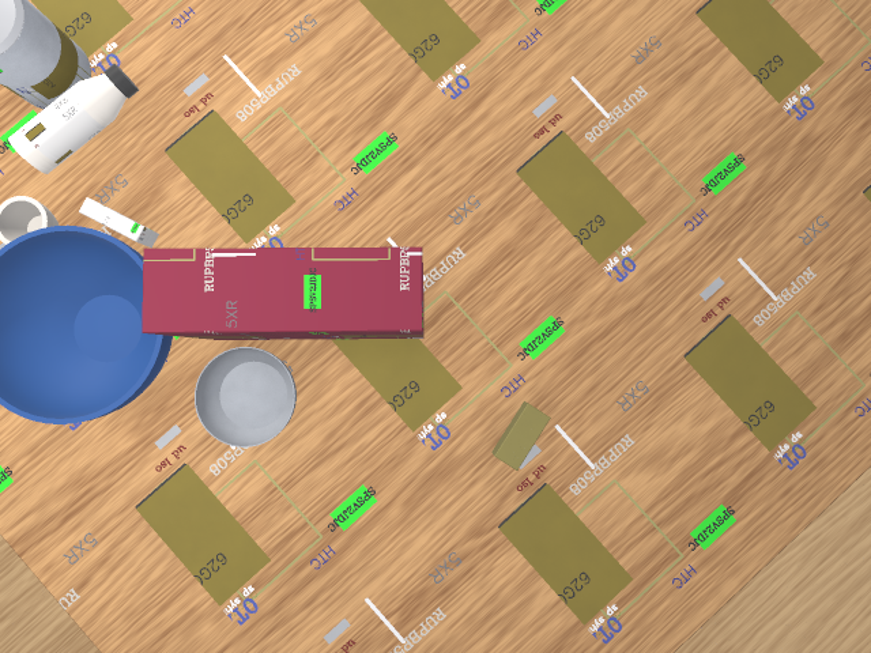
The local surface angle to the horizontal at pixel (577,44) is 0°.
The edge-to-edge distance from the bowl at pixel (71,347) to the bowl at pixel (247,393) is 0.032 metres.
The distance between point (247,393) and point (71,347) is 0.175 metres.
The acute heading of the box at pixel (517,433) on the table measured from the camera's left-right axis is 57°.
